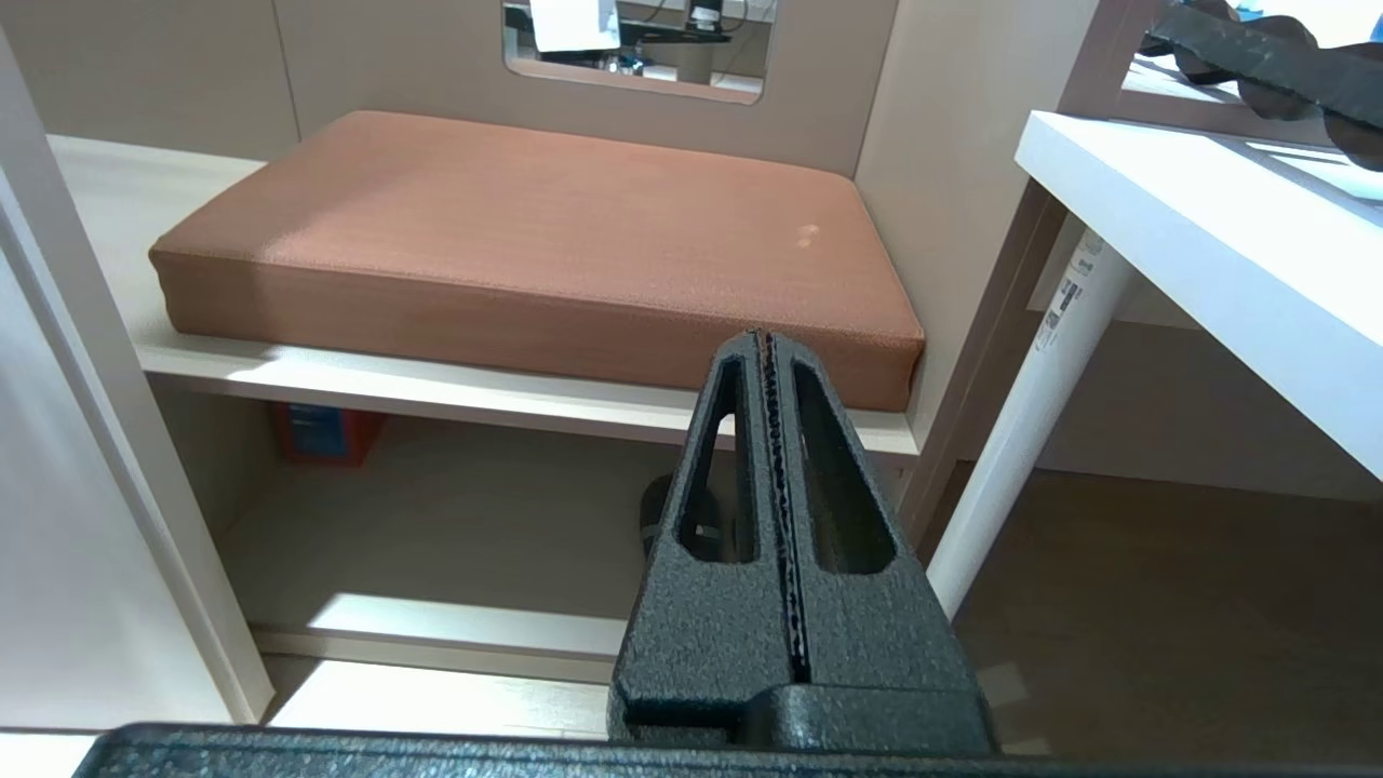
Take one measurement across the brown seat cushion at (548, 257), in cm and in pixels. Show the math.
Real size: about 65.5 cm
Edges: (197, 209), (912, 307)
Size in the image = sqrt((912 - 197)^2 + (307 - 209)^2) = 722 px
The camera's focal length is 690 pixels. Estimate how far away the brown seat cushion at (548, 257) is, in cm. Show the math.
Depth = focal length * real size / size in the image = 690 * 65.5 / 722 = 62.6 cm
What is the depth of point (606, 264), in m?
0.635
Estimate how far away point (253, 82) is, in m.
0.884
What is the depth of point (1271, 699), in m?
0.955
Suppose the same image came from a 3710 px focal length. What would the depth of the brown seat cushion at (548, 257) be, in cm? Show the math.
Depth = focal length * real size / size in the image = 3710 * 65.5 / 722 = 336.6 cm
